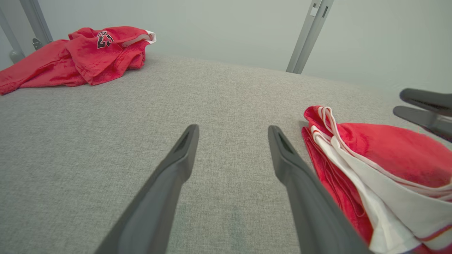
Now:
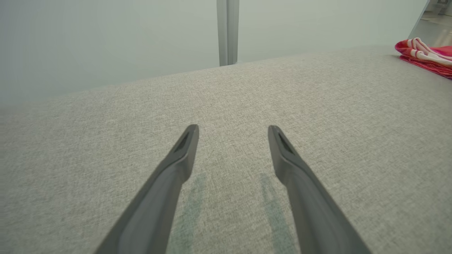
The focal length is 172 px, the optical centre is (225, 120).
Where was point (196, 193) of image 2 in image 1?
[278, 124]
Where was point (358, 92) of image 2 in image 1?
[389, 119]
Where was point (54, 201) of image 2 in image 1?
[212, 104]
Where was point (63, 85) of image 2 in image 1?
[170, 49]
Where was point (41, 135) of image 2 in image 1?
[194, 75]
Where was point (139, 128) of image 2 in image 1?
[248, 90]
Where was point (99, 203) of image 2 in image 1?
[233, 112]
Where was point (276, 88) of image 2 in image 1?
[332, 98]
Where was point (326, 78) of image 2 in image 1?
[370, 104]
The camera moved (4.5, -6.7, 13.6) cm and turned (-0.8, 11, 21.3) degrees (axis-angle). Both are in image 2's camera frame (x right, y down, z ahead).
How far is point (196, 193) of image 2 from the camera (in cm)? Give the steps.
Match in image 1: (278, 124)
Lens distortion: small
Corrected for the turn = (278, 124) rotated by (0.8, -11, -21.3) degrees = (242, 109)
Disparity in y = 109 - 193 = -84 px
Pixels from centre = 109 - 120 = -11 px
Depth = (focal length * move down - pixels from centre * move ahead) / disparity = (172 * (-6.7) - (-11) * 13.6) / (-84) = (-1152.4 - (-149.6)) / (-84) = -1002.8 / (-84) = 11.9 cm
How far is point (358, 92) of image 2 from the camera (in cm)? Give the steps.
Match in image 1: (389, 119)
Lens distortion: too large to triangulate
Depth by eye ~ 21.7 cm
